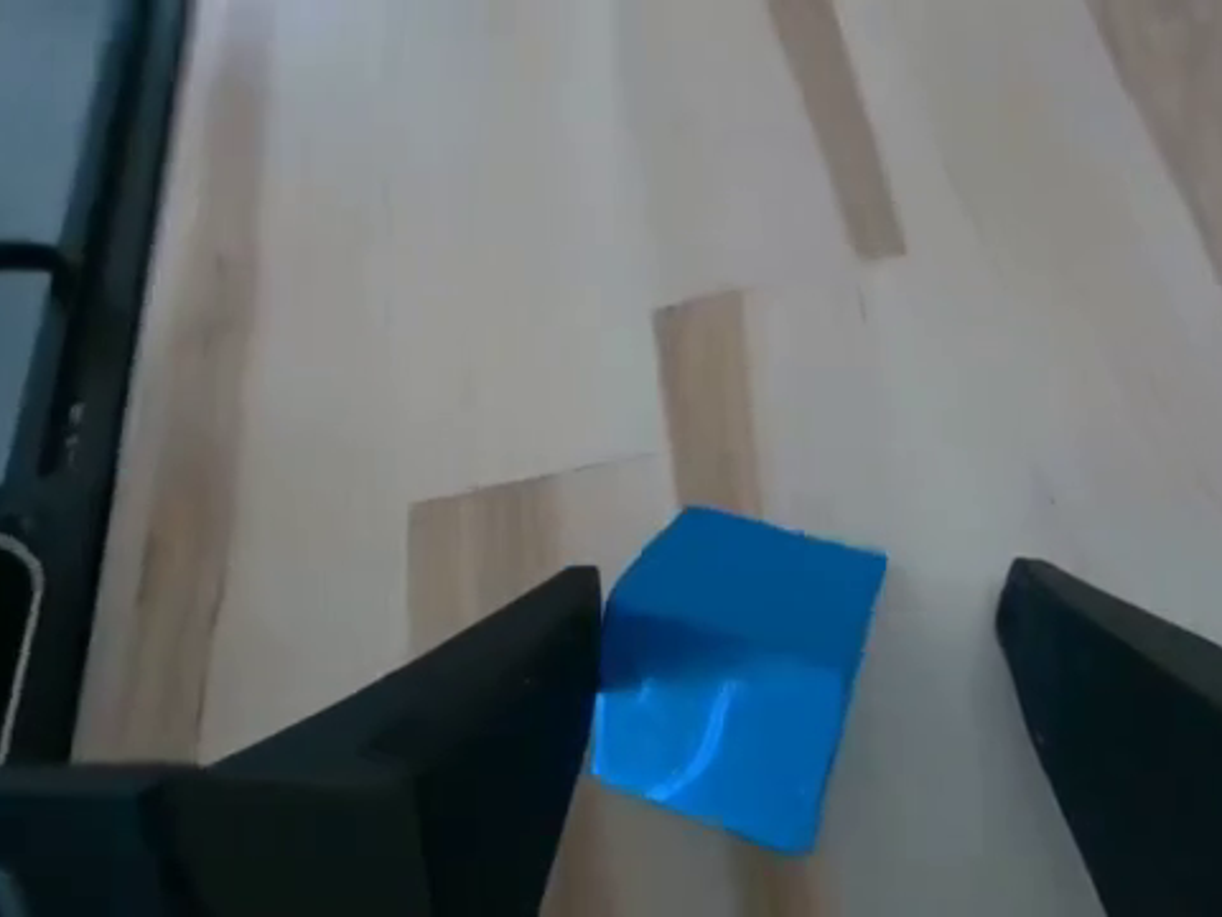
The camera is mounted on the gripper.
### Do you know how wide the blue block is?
0.027 metres

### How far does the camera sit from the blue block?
0.092 metres

